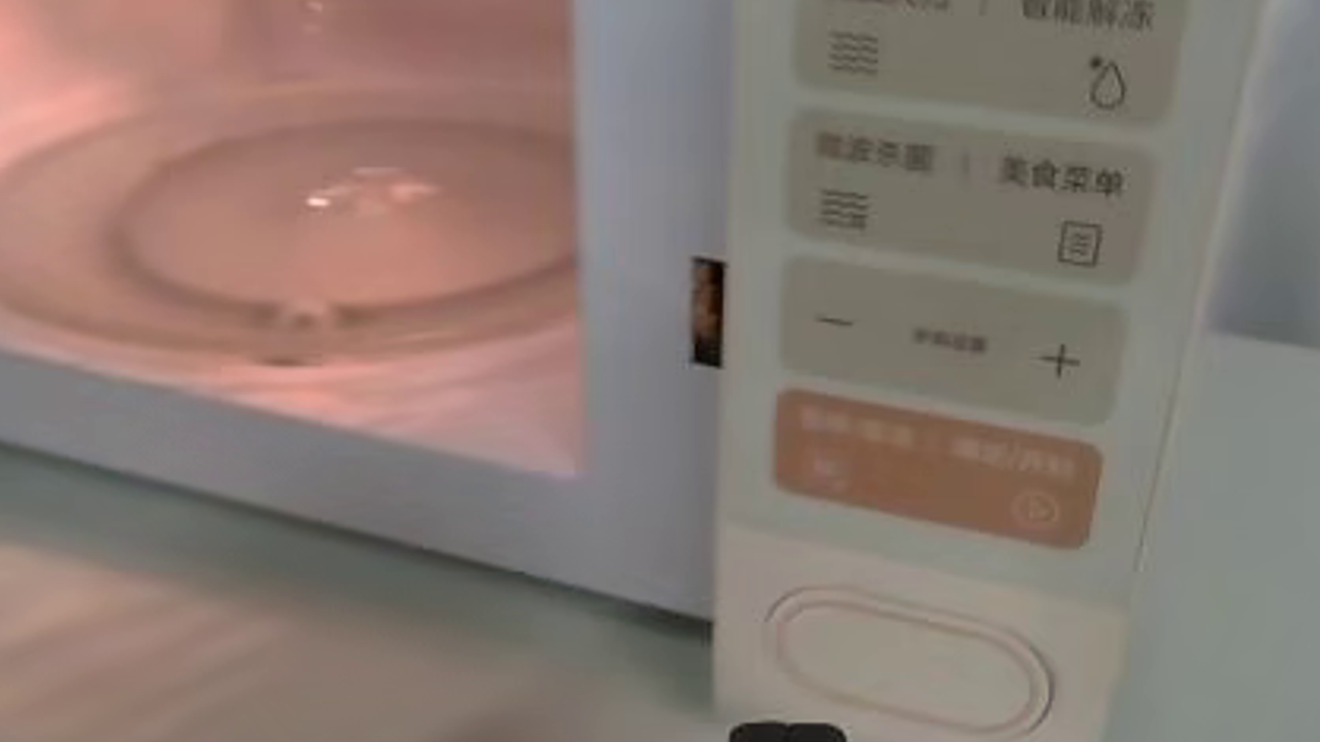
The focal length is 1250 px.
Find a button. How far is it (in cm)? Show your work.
Pixel: (870, 652)
Edge pixels: (769, 629), (1052, 694)
Apparent size = √((1052 - 769)² + (694 - 629)²) = 290 px
True size ≈ 5.7 cm
Distance = focal length · true size / apparent size = 1250 · 5.7 / 290 = 24.6 cm
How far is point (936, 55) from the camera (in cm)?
19.3
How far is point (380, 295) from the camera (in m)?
0.365
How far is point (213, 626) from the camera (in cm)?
30.9
